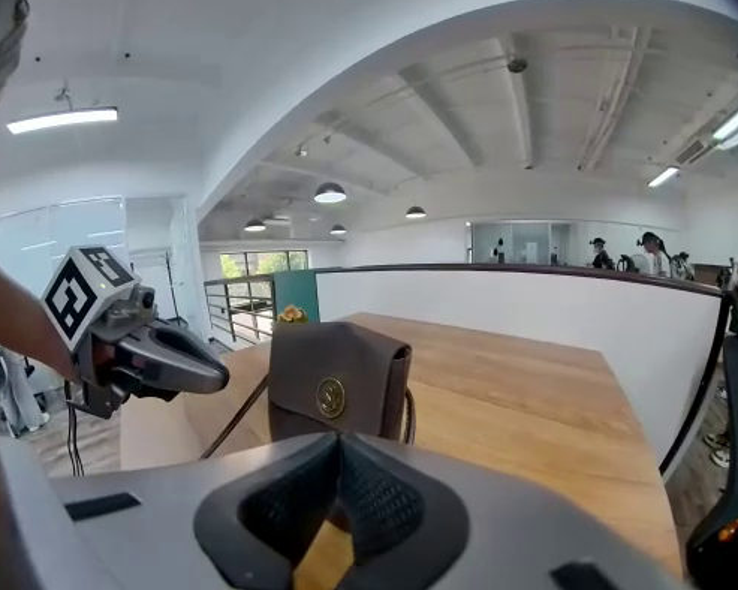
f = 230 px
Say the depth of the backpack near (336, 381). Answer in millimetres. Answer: Its depth is about 167 millimetres.
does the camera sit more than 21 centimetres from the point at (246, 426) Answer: Yep.
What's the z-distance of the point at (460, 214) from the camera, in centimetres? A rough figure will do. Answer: I'd say 580 centimetres.
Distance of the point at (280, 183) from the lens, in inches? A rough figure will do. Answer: Around 197 inches.
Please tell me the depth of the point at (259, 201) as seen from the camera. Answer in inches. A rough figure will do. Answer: 211 inches from the camera.
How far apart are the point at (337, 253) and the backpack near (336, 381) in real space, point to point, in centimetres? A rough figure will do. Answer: About 679 centimetres, straight-line.
